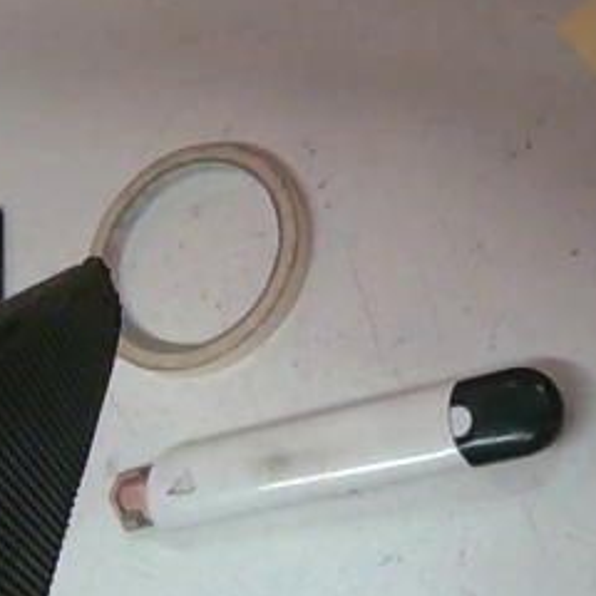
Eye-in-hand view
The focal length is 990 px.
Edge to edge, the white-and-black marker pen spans 2.8 centimetres.
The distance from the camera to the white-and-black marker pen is 31.7 centimetres.
